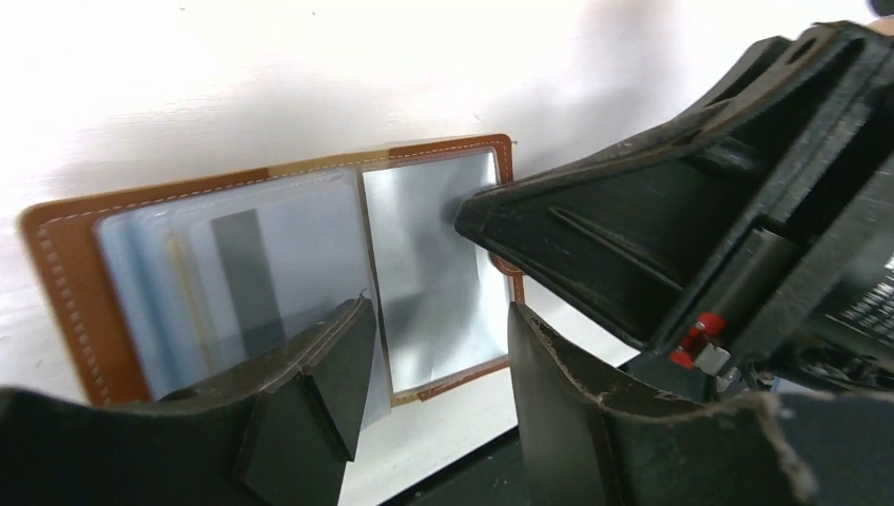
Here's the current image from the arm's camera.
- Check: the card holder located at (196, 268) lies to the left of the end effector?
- Yes.
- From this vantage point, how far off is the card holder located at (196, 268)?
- 13.7 centimetres.
